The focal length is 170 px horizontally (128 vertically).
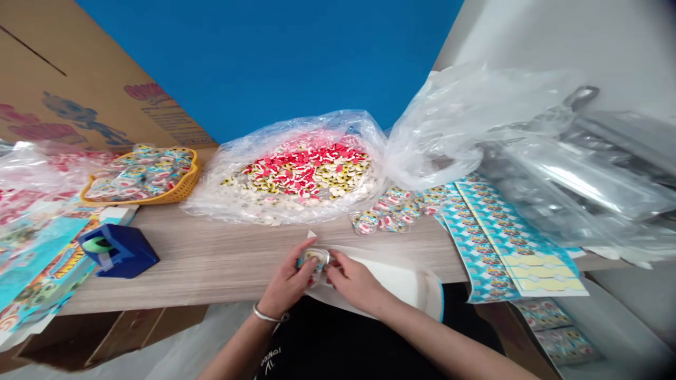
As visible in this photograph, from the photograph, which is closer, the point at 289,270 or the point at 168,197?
the point at 289,270

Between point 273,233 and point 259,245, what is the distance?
0.151ft

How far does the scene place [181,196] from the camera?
43.7cm

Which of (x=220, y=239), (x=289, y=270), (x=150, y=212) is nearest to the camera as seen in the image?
(x=289, y=270)

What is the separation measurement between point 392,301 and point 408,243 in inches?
7.31

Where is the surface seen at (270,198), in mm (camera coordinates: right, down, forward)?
(-171, 32, 453)

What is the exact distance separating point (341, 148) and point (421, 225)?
1.139 ft

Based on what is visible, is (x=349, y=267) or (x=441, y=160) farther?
(x=441, y=160)

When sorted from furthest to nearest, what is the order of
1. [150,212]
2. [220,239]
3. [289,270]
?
[150,212], [220,239], [289,270]

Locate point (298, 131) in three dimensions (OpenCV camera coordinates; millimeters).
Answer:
(-93, -205, 441)

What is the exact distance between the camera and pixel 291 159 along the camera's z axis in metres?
0.493

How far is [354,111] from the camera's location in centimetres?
41.3

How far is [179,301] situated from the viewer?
1.070ft

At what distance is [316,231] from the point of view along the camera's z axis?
41.1 cm

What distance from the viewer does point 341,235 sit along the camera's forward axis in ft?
1.321

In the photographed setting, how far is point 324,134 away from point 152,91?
0.450m

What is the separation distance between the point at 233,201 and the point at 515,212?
2.437ft

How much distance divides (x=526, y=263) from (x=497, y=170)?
0.297 m

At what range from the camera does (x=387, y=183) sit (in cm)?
43.4

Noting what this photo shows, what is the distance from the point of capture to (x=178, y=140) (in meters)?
0.575

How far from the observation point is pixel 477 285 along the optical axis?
0.333 meters

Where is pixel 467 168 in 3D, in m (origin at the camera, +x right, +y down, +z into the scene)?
(0.364, -0.075, 0.445)
